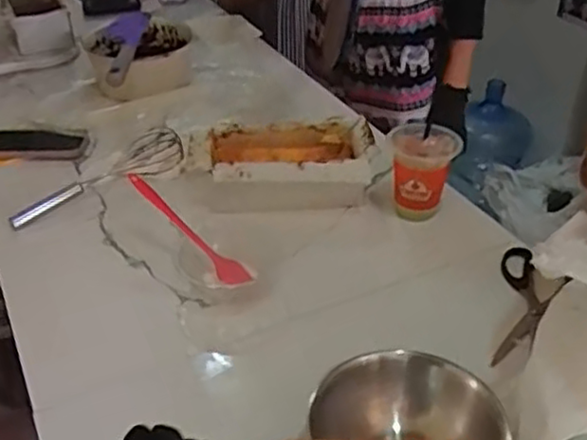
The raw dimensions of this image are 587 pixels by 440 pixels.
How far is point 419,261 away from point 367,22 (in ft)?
1.872

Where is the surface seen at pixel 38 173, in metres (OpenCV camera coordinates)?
(-0.388, -0.071, 1.048)

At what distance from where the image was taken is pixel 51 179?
1.046 meters

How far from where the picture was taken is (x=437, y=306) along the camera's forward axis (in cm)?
76.4

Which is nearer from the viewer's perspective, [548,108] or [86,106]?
[86,106]

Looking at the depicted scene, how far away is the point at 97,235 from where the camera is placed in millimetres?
919

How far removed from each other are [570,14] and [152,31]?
1.252 metres

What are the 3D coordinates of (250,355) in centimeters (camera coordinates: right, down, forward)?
(-4.5, 14.2, 72.9)

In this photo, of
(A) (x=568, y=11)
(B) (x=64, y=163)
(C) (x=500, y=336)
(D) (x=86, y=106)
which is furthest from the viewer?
(A) (x=568, y=11)

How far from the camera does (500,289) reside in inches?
30.87

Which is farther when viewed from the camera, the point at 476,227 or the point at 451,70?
the point at 451,70

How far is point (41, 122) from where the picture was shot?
110.0cm

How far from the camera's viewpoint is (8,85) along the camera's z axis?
4.225ft

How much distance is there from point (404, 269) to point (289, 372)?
195mm

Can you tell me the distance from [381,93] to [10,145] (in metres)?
0.662

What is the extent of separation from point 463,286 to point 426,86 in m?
0.585

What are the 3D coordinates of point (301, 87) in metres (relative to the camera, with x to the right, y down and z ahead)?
(0.013, -0.229, 1.199)

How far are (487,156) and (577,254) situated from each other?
5.738 feet

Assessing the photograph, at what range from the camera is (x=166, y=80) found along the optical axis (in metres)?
1.215

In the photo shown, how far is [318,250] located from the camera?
86.3 cm

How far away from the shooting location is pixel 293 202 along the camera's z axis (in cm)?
91.9

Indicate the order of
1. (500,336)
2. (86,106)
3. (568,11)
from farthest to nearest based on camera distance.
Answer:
(568,11), (86,106), (500,336)

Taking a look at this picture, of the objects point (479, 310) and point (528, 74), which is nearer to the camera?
point (479, 310)
